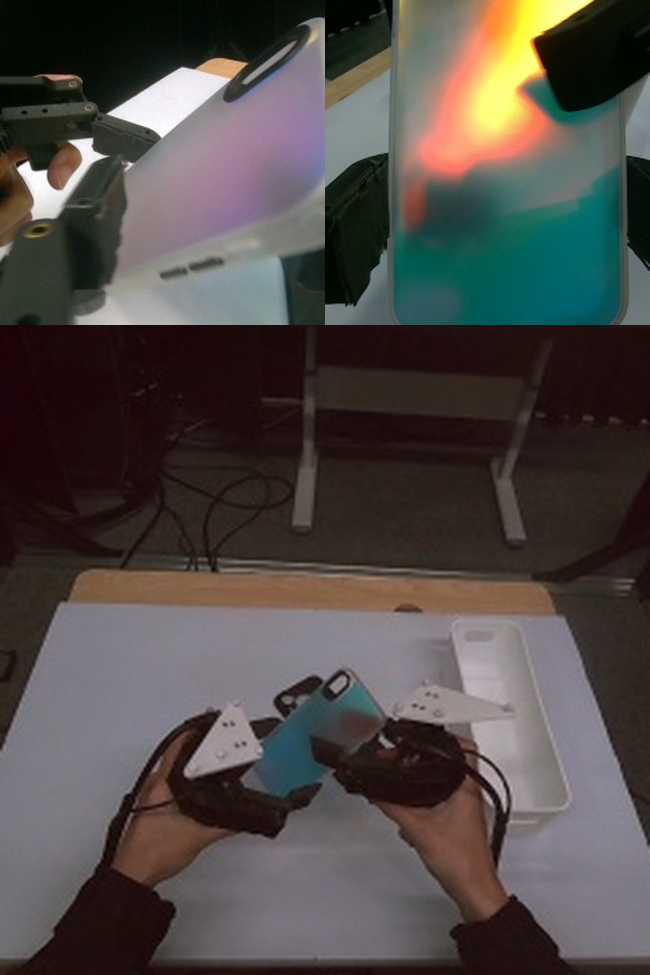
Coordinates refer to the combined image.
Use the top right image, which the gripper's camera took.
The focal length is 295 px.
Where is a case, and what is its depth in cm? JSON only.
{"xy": [505, 203], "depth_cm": 8.1}
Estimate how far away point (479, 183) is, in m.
0.081
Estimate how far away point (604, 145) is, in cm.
8.1
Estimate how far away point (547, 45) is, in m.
0.077
